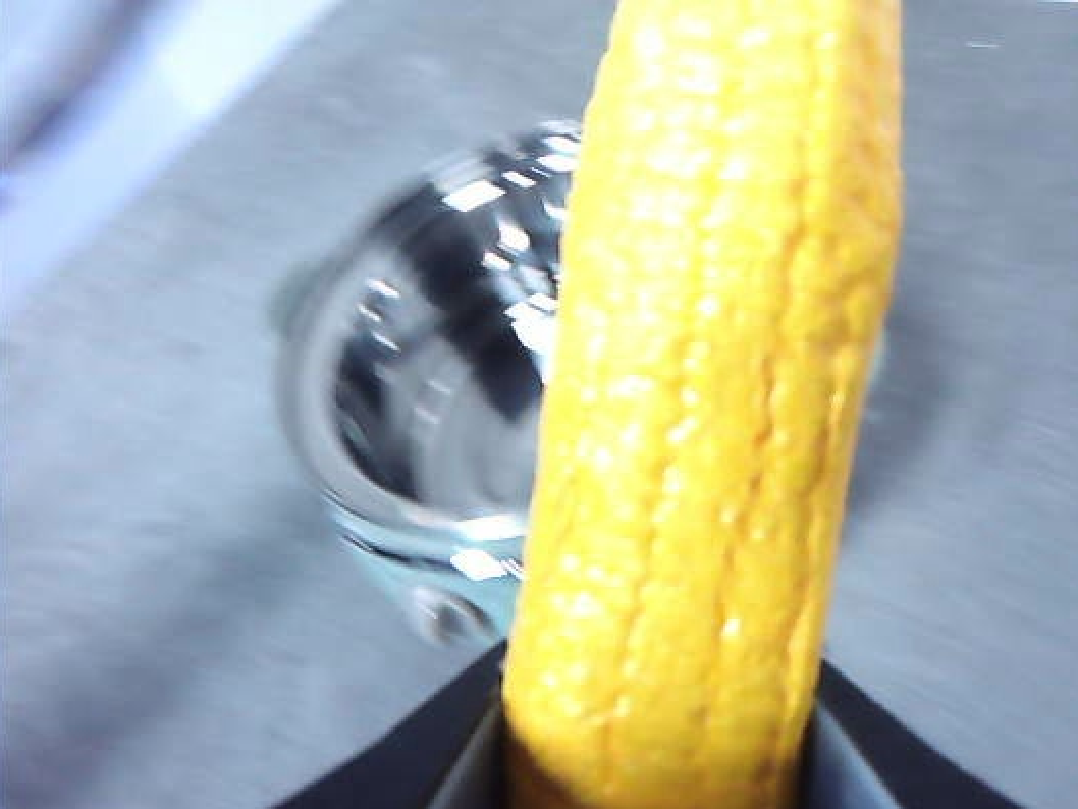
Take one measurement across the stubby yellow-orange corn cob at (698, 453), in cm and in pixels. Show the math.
Real span ≈ 3.3 cm
Edges: (542, 430), (846, 476)
Apparent span = √((846 - 542)² + (476 - 430)²) = 307 px
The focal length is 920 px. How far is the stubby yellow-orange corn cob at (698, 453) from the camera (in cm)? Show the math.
Depth = focal length · real span / apparent span = 920 · 3.3 / 307 = 9.9 cm
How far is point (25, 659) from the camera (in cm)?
55.3
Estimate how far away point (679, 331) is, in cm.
9.3
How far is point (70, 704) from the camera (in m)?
0.53
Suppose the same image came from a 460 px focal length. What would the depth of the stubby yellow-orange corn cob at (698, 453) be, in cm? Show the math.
Depth = focal length · real span / apparent span = 460 · 3.3 / 307 = 4.9 cm
